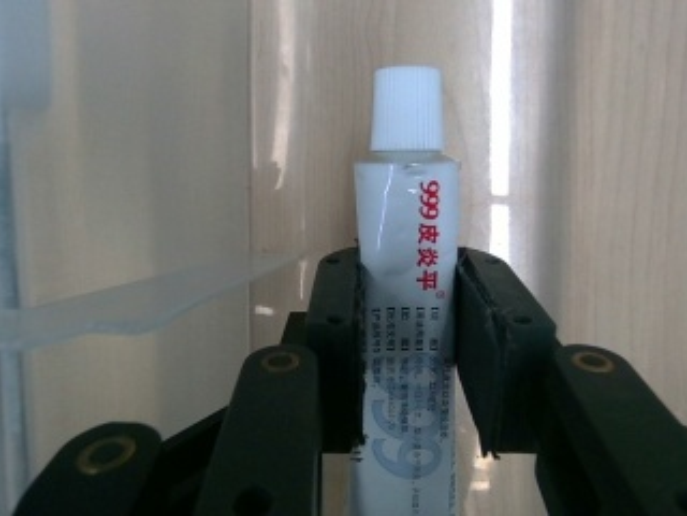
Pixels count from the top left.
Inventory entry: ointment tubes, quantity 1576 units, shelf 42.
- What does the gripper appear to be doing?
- It appears to be gripping a capped tube between its two jaws.
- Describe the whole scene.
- Two black gripper jaws close around a white tube with a ridged white cap and red and blue printing. Behind it is a pale wood-grain surface with bright reflections. Translucent, clear-looking material is visible on the left.
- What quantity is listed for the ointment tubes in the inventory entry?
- The listed quantity is 1576 units.
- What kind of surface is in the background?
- The background is a light surface with a pale wood-grain look.
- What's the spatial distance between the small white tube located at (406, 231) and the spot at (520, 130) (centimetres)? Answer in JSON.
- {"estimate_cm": 6.9}
